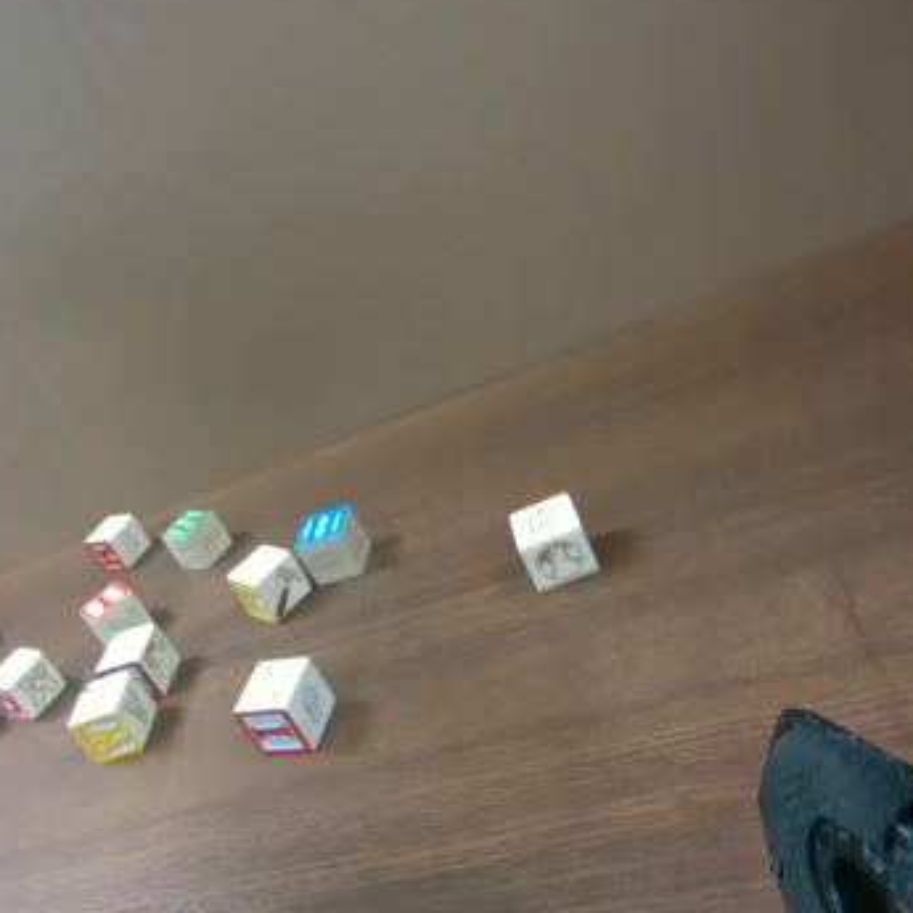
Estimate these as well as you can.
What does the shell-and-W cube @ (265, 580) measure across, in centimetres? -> 3.8
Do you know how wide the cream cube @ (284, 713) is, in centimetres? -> 4.0
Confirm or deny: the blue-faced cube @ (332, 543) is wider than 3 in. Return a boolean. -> False
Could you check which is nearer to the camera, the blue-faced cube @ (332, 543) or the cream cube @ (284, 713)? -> cream cube
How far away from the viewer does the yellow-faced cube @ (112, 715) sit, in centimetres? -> 42.3
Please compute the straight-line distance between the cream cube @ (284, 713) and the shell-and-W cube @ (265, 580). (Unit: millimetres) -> 115
